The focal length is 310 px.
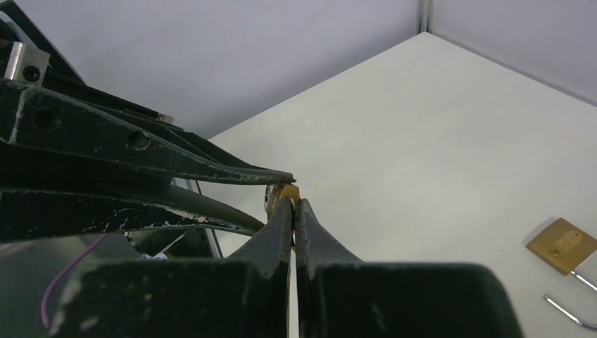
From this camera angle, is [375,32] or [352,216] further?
[375,32]

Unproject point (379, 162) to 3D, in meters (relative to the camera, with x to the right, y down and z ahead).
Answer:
(0.154, -0.015, 0.572)

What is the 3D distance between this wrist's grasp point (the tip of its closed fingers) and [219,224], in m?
0.040

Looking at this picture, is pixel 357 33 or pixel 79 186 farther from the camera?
pixel 357 33

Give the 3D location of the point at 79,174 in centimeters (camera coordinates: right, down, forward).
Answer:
(-9.0, 0.2, 12.4)

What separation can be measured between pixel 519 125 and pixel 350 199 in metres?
0.339

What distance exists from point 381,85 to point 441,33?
26.5 cm

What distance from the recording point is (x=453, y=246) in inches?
17.42

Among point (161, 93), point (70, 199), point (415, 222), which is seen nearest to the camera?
point (70, 199)

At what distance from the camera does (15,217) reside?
0.108 meters

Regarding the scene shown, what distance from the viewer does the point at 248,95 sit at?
2.481 feet

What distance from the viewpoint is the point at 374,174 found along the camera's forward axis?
0.557m

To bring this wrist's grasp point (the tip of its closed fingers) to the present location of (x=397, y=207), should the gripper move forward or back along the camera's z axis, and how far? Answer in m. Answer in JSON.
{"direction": "forward", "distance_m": 0.354}

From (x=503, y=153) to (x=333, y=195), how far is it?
30.1 centimetres

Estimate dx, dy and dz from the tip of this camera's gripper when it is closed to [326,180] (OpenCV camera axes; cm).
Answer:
(5.7, 0.3, 42.4)

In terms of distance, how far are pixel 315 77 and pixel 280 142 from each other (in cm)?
25.0

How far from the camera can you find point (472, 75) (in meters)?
0.666

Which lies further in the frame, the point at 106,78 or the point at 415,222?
the point at 106,78

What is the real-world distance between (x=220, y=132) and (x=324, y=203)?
0.383 meters

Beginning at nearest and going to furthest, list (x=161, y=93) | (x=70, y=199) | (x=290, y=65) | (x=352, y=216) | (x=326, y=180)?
(x=70, y=199) → (x=352, y=216) → (x=326, y=180) → (x=161, y=93) → (x=290, y=65)

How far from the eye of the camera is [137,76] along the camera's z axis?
62.0 cm

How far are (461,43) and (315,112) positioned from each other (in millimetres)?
424

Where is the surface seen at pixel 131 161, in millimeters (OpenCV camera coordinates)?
(-72, -4, 131)

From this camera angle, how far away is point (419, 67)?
724 millimetres

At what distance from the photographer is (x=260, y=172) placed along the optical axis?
161mm

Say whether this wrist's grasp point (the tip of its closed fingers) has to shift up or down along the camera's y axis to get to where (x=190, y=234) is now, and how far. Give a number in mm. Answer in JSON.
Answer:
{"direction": "down", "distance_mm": 90}

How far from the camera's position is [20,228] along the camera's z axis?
0.361 feet
